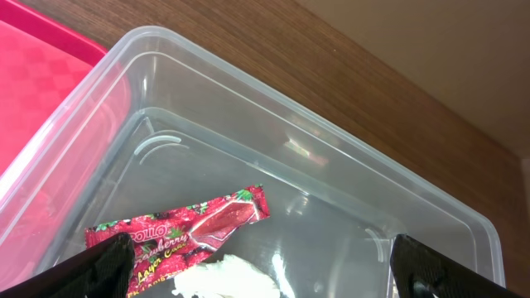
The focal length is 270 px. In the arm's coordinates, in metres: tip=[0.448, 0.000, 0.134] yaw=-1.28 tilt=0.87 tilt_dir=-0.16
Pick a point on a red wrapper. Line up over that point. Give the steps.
Red wrapper: pixel (183, 228)
Going straight down, the gripper lands at: (190, 242)
Gap right in the image: about -0.005 m
Gap up in the image: about 0.010 m
Image right, in the arm's axes = (cos(yaw), sin(yaw)) = (cos(-1.28), sin(-1.28)) = (0.287, -0.958)
Image up, in the arm's axes = (-sin(yaw), cos(yaw)) = (0.958, 0.287)
Move = gap right * image right + gap up * image up = -0.005 * (0.287, -0.958) + 0.010 * (0.958, 0.287) = (0.008, 0.008) m
Goal = tip + move = (0.448, 0.000) + (0.008, 0.008) = (0.456, 0.008) m
Length of the move = sqrt(0.008^2 + 0.008^2) = 0.011 m
Lined up before moving (within 0.02 m)? 0.011 < 0.02, so yes
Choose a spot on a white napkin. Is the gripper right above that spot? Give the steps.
White napkin: pixel (224, 277)
Going straight down, the gripper lands at: (190, 242)
Gap right in the image: about 0.026 m
Gap up in the image: about -0.024 m
Image right, in the arm's axes = (cos(yaw), sin(yaw)) = (cos(-1.28), sin(-1.28)) = (0.287, -0.958)
Image up, in the arm's axes = (-sin(yaw), cos(yaw)) = (0.958, 0.287)
Move = gap right * image right + gap up * image up = 0.026 * (0.287, -0.958) + (-0.024) * (0.958, 0.287) = (-0.016, -0.032) m
Goal = tip + move = (0.448, 0.000) + (-0.016, -0.032) = (0.432, -0.032) m
Length of the move = sqrt((-0.016)^2 + (-0.032)^2) = 0.036 m
Lined up (within 0.02 m)? 0.036 >= 0.02, so no
